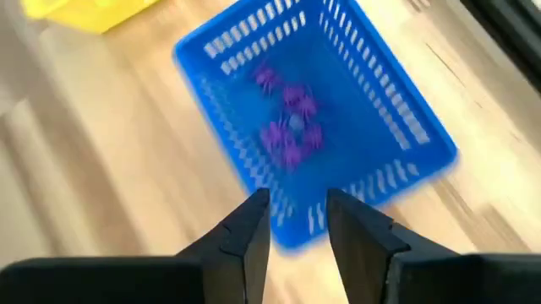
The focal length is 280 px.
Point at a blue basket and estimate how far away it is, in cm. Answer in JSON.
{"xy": [397, 127], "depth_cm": 18.4}
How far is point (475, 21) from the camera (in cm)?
20.1
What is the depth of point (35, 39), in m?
0.269
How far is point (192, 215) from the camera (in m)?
0.227
